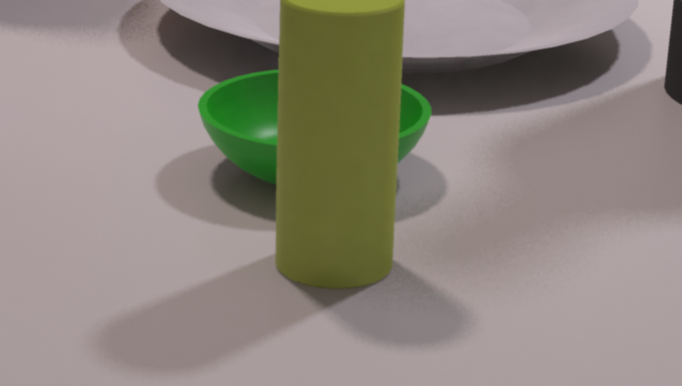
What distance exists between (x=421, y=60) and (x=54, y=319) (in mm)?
231

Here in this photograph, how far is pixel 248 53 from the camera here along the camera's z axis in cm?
73.2

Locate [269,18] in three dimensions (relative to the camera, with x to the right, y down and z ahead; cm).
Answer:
(-3.1, -7.6, 76.4)

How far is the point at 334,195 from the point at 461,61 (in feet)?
0.66

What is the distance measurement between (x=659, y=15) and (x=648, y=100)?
121mm

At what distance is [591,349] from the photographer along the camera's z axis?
49.5cm

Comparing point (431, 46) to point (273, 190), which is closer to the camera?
point (273, 190)

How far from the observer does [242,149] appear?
576 millimetres

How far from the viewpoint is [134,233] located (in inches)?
21.99

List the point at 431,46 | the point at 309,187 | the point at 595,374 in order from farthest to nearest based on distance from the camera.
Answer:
1. the point at 431,46
2. the point at 309,187
3. the point at 595,374

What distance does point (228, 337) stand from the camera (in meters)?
0.49

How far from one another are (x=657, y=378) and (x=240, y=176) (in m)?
0.18

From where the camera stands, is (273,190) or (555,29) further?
(555,29)

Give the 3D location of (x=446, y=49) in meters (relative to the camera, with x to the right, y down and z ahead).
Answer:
(0.044, -0.060, 0.732)

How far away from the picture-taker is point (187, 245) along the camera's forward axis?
21.70 inches

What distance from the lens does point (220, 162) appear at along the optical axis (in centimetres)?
61.7

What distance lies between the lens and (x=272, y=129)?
0.63 metres
